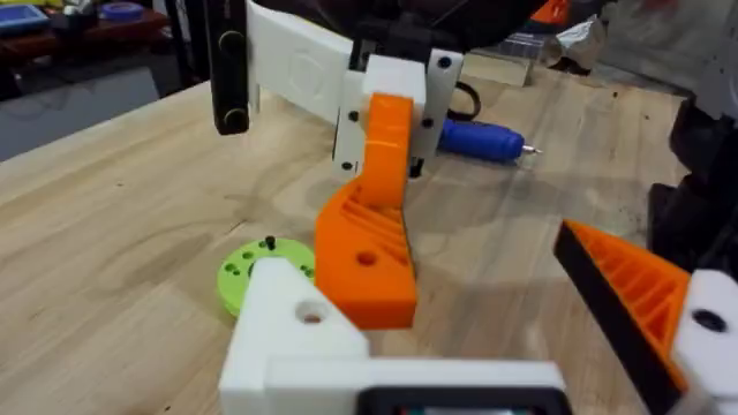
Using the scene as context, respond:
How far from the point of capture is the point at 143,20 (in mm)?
1383

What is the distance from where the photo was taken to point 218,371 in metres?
0.309

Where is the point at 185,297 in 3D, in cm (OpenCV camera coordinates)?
(-15.5, 7.4, 36.1)

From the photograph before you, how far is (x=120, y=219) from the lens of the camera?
0.438 metres

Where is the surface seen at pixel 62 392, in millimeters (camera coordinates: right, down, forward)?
(-210, 125, 291)

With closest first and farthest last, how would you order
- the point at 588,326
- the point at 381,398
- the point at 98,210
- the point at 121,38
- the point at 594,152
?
the point at 381,398
the point at 588,326
the point at 98,210
the point at 594,152
the point at 121,38

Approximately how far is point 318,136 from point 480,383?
21.55 inches

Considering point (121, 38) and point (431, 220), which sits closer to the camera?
point (431, 220)

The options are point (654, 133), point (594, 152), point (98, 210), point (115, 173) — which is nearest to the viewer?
point (98, 210)

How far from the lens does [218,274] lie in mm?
358

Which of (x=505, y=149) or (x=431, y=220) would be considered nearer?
(x=431, y=220)

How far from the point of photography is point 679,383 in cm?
9.8

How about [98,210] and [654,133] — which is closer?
[98,210]

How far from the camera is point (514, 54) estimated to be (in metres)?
0.783

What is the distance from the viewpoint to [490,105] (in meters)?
0.725

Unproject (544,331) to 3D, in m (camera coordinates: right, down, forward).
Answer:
(0.151, 0.101, 0.354)

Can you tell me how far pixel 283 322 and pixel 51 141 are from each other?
159.1 cm

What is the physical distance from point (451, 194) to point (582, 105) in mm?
404

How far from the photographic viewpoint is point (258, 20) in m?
0.296

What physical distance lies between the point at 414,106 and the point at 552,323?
0.256 meters

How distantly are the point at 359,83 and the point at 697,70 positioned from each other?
33.09 inches

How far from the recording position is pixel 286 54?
0.972 ft

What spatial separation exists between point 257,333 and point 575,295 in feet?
1.183
